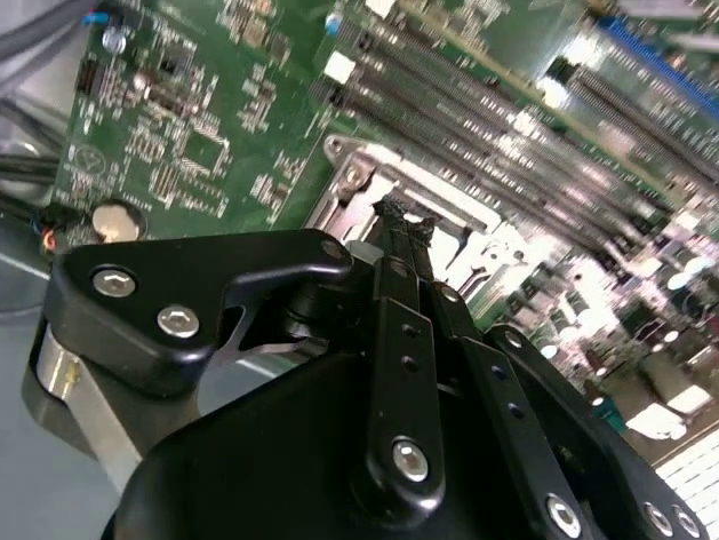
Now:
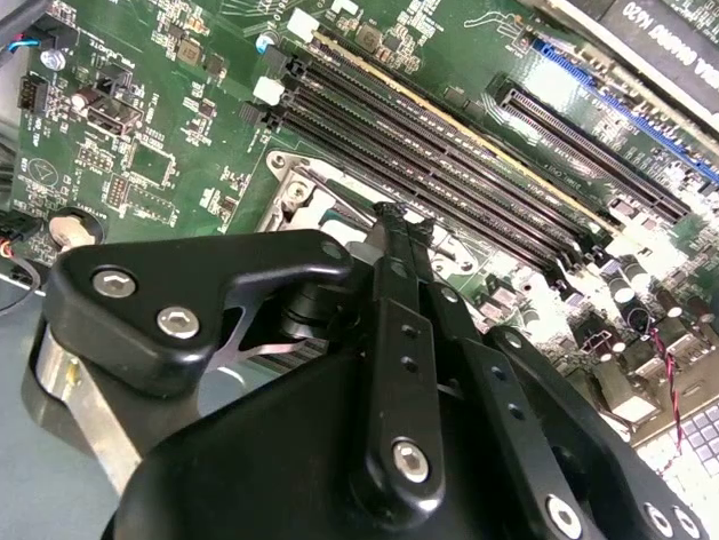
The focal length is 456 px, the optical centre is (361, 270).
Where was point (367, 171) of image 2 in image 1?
[426, 154]
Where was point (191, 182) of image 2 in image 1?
[243, 169]
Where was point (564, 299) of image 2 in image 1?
[619, 286]
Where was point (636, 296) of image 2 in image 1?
[687, 283]
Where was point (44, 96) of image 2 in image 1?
[100, 80]
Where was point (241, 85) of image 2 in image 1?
[303, 67]
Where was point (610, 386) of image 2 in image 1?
[662, 377]
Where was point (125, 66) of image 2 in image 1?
[186, 49]
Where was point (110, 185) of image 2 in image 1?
[158, 174]
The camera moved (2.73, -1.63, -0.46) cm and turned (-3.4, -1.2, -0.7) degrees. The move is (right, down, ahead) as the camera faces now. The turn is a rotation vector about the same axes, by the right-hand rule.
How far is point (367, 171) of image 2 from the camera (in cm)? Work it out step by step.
Match in image 1: (426, 154)
Lens distortion: small
With the camera's turn undone = (426, 154) rotated by (3.4, 1.2, 0.7) degrees = (439, 125)
Disparity in x = 439 - 367 = 72 px
Pixels from centre = 439 - 361 = 78 px
Depth = (focal length × move right - pixels from centre × move ahead) / disparity = (456 × 2.73 - 78 × (-0.46)) / 72 = (1244.88 - (-35.88)) / 72 = 1280.76 / 72 = 17.8 cm
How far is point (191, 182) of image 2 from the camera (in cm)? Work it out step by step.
Match in image 1: (243, 169)
Lens distortion: small
With the camera's turn undone = (243, 169) rotated by (3.4, 1.2, 0.7) degrees = (253, 139)
Disparity in x = 253 - 191 = 62 px
Pixels from centre = 253 - 361 = -108 px
Depth = (focal length × move right - pixels from centre × move ahead) / disparity = (456 × 2.73 - (-108) × (-0.46)) / 62 = (1244.88 - 49.68) / 62 = 1195.2 / 62 = 19.3 cm
